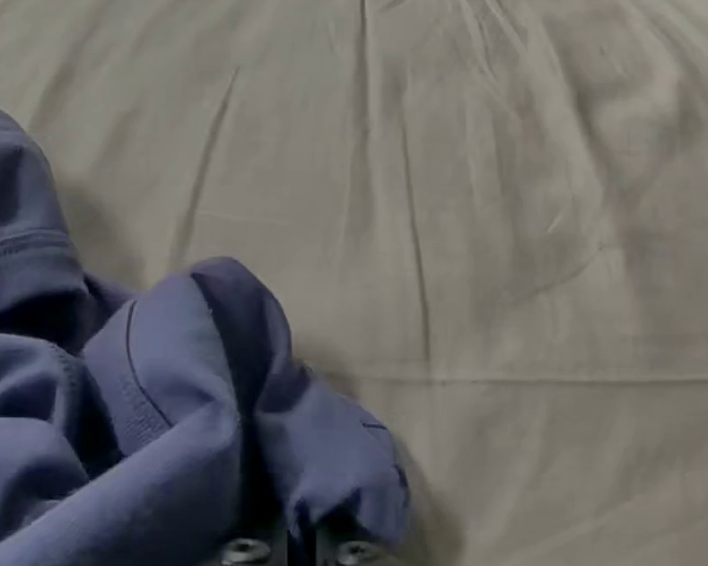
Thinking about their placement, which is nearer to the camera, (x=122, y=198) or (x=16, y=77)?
(x=122, y=198)

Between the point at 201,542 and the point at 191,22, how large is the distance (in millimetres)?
258

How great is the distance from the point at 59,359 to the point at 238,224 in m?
0.075

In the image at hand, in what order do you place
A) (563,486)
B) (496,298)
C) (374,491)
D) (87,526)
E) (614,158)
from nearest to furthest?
1. (87,526)
2. (374,491)
3. (563,486)
4. (496,298)
5. (614,158)

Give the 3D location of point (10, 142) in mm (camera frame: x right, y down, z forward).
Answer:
(-100, -43, 124)

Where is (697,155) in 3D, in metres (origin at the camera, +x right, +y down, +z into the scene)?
(0.176, -0.065, 0.219)

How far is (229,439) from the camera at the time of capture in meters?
0.089

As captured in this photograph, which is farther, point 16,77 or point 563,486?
point 16,77

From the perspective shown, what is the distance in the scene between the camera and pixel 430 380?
0.441 feet

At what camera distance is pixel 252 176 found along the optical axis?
0.573 feet

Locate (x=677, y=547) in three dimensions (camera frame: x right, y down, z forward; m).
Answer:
(0.091, 0.070, 0.110)

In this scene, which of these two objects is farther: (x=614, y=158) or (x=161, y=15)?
(x=161, y=15)

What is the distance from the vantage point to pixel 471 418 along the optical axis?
0.423 ft

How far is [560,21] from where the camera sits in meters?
0.297

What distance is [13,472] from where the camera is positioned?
8.1cm

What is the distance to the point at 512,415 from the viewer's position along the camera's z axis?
130 millimetres

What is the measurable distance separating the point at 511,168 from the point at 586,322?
0.071 m

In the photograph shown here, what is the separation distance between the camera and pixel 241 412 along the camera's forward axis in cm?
10.0

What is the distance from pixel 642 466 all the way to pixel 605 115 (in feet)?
0.572

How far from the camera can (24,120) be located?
0.612 ft

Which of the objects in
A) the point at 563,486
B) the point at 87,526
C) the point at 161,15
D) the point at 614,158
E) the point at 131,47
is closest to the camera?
the point at 87,526

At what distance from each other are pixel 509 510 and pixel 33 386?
116 mm

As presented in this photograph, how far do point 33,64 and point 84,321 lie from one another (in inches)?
7.27
